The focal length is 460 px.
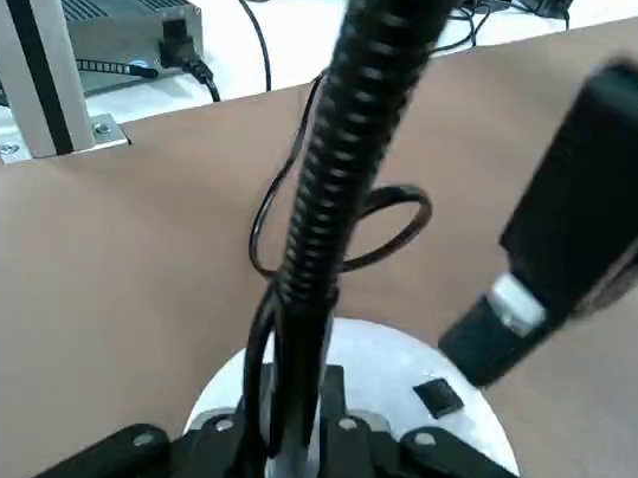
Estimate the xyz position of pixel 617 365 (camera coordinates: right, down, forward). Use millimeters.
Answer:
(165, 70, 249)

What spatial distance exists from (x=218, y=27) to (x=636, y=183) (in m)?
0.507

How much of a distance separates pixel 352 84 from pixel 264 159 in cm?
29.6

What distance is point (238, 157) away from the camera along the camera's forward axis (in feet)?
1.110

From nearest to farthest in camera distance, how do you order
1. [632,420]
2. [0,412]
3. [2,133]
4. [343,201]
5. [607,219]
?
[343,201] → [607,219] → [0,412] → [632,420] → [2,133]

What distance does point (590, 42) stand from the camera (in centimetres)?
63.9

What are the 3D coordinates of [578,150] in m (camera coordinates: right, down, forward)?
(0.057, -0.019, 0.100)

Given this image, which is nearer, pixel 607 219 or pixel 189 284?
pixel 607 219

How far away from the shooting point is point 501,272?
0.289 m

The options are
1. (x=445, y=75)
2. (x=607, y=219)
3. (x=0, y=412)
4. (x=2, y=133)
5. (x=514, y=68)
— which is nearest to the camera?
(x=607, y=219)

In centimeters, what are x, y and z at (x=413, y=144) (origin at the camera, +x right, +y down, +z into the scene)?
(8.0, -7.9, 38.5)

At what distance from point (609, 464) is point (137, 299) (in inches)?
9.52

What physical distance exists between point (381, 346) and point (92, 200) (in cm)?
19.7

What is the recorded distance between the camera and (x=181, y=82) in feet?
1.391

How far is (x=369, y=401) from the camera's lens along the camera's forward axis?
0.198m

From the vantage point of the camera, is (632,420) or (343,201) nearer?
(343,201)

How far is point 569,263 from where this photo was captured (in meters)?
0.113

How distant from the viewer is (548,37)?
0.632m

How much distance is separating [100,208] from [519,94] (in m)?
0.423

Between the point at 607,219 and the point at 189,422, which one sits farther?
the point at 189,422

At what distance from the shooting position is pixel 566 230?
110mm

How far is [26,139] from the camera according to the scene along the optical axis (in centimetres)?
29.3

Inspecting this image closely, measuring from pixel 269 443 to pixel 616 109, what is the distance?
4.57 inches
